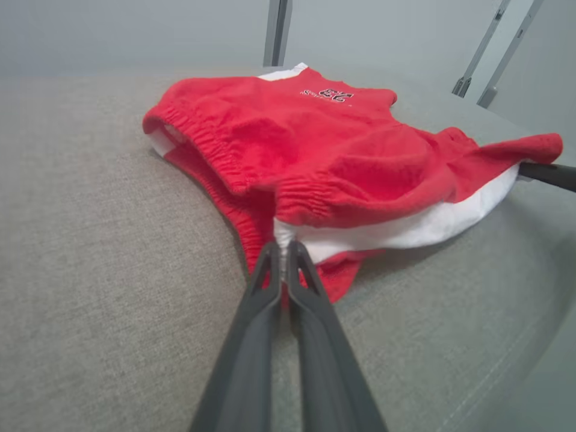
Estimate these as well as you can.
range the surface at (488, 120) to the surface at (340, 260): 462mm
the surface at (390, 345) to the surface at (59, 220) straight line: 192mm
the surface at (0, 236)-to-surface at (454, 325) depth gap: 34mm
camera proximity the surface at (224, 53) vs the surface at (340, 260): the surface at (340, 260)
